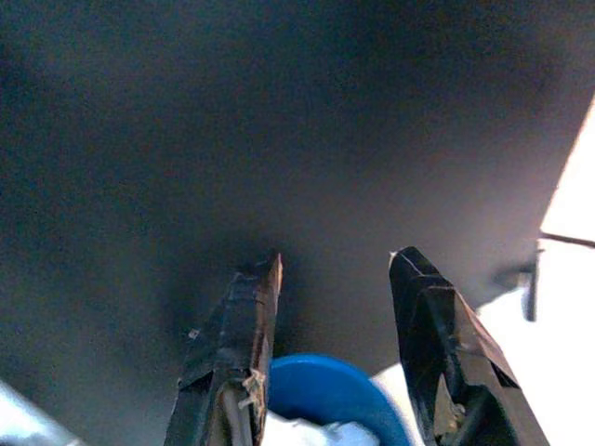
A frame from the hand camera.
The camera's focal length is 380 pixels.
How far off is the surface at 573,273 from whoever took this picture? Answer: 930 millimetres
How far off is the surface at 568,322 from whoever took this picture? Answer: 839 millimetres
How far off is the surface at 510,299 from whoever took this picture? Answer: 891 millimetres
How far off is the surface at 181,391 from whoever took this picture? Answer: 64 millimetres
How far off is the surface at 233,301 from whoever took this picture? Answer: 76 millimetres
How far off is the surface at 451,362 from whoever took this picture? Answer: 66 millimetres
